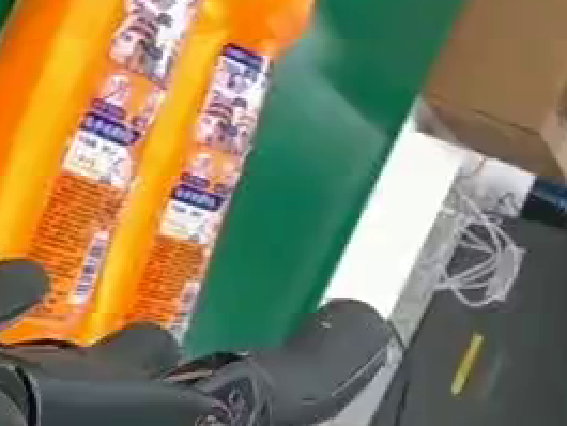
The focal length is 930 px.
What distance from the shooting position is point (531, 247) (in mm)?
1029

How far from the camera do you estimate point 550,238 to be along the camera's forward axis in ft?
3.34

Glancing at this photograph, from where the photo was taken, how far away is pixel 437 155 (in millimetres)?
842

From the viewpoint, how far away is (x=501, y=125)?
0.80m

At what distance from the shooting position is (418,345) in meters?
1.07

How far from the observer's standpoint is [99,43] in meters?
0.35

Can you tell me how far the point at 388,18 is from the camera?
28.26 inches

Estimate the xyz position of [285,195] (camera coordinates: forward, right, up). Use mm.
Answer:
(687, 0, 14)

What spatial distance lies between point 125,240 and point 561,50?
49.3 centimetres

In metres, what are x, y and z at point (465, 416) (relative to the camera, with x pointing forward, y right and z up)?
(1.011, 0.182, -0.206)

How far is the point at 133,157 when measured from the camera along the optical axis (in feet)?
1.26

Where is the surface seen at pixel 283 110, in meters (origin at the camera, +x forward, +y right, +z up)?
(0.634, -0.001, 0.071)

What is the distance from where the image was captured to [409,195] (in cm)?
82.4
